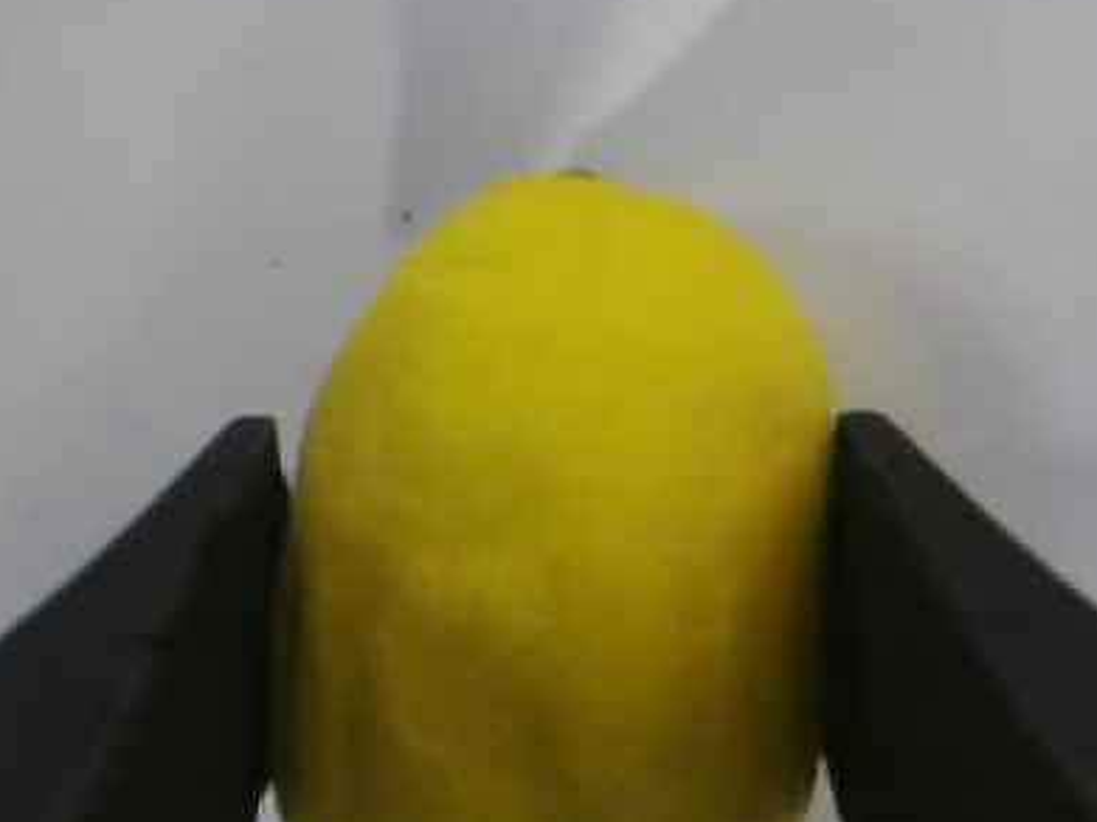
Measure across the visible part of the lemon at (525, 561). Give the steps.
Physical size ~ 4.2 cm
Edges: (289, 553), (823, 573)
Size in pixels = sqrt((823 - 289)**2 + (573 - 553)**2) = 534 px
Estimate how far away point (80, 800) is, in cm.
6.8
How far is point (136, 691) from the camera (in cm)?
7.8
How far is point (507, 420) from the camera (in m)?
0.101
